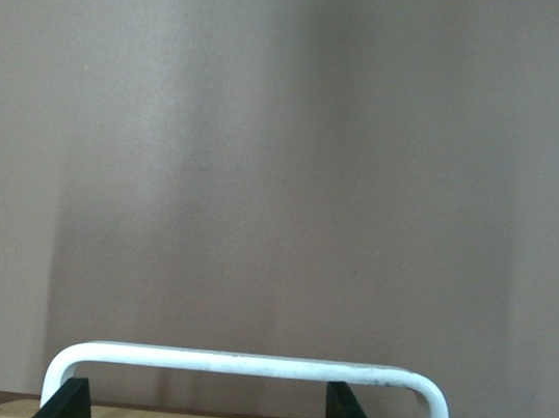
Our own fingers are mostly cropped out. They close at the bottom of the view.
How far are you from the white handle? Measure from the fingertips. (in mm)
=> 88 mm
